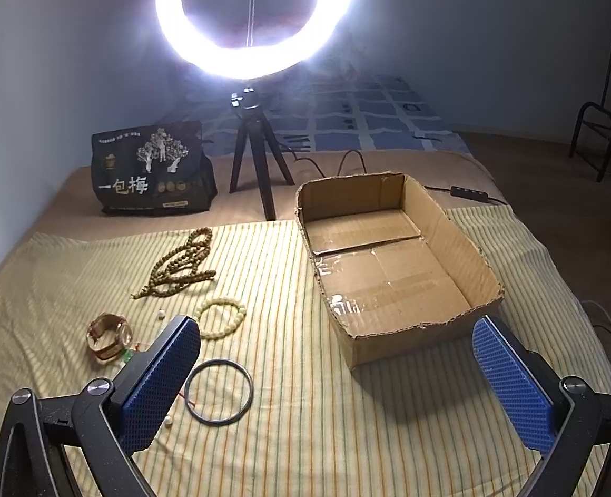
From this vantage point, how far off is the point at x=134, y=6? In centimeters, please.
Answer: About 74.7 cm.
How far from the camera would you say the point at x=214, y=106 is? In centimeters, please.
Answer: About 109.0 cm.
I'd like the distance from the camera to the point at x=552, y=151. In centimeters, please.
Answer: About 146.6 cm.
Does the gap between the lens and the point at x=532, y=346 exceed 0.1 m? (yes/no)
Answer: Yes.
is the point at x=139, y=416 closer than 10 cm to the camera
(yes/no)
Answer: Yes.
